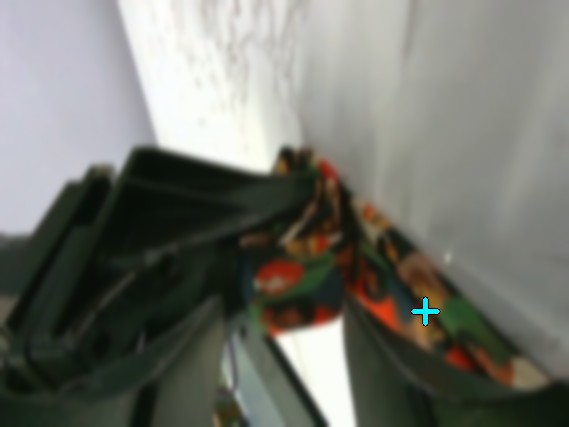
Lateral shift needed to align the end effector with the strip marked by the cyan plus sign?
Right by 4.9 centimetres

